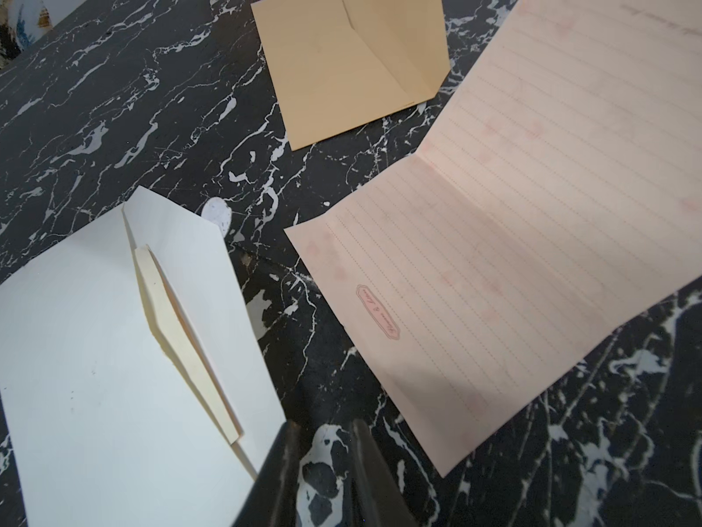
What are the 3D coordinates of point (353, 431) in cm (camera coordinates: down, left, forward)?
(4.5, 0.0, 8.6)

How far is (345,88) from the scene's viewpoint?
23.8 centimetres

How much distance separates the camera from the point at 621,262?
15.1cm

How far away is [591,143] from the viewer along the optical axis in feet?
0.49

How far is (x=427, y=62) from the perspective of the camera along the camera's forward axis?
22.9cm

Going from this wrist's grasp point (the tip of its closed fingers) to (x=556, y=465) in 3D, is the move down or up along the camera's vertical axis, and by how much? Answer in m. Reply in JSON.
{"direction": "down", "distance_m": 0.026}

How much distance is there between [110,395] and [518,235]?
23.4cm

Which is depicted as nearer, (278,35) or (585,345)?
(585,345)

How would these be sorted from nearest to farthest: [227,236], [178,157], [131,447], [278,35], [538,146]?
[131,447] < [538,146] < [227,236] < [178,157] < [278,35]

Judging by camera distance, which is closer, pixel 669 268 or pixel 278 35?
pixel 669 268

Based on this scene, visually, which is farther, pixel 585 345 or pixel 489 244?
pixel 489 244

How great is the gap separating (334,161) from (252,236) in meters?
0.08

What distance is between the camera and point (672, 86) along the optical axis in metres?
0.13

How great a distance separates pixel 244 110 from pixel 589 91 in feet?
0.74

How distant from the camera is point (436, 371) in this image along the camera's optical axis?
0.480ft

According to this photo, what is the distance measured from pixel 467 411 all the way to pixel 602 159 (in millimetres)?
125

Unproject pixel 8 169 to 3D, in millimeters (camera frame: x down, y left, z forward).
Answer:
(-80, 311, 239)

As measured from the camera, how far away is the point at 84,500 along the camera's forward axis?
0.418 feet

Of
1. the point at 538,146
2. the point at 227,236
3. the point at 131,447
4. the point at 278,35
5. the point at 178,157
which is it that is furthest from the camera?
the point at 278,35

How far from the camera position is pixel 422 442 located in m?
0.13

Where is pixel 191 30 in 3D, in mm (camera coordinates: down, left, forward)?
(-236, 174, 307)

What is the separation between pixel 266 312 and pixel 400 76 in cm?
19.6

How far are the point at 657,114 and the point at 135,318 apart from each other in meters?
0.27

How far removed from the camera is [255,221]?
0.19 metres

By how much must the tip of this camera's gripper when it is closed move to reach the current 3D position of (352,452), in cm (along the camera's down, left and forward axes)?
(-0.6, -0.9, -1.8)

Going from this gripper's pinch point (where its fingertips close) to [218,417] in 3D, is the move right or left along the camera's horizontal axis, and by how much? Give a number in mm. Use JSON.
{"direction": "left", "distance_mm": 57}

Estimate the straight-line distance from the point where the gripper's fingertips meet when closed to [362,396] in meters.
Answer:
0.05
